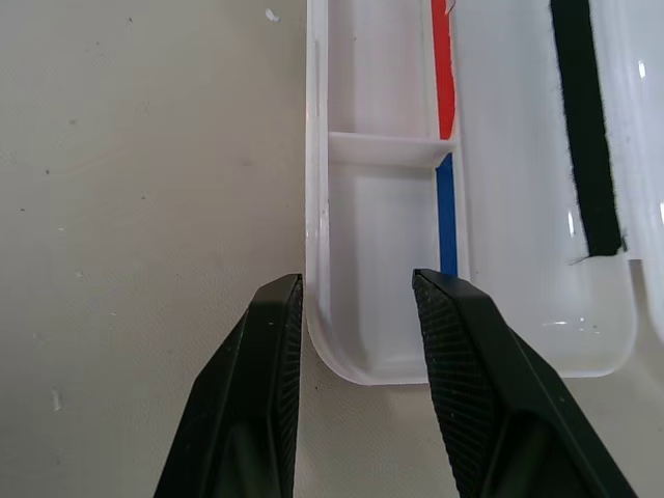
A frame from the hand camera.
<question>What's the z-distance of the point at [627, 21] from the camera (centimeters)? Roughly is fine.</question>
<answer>12 cm.</answer>
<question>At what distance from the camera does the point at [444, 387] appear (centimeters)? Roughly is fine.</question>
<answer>8 cm.</answer>
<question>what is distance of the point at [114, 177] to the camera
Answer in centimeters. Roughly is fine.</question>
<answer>12 cm.</answer>
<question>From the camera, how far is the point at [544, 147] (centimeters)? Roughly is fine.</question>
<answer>12 cm.</answer>
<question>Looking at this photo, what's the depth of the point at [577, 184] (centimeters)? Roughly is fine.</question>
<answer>12 cm.</answer>
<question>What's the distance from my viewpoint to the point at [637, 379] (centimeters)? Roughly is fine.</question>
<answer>12 cm.</answer>
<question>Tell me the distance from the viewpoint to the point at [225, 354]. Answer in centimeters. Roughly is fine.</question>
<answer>7 cm.</answer>
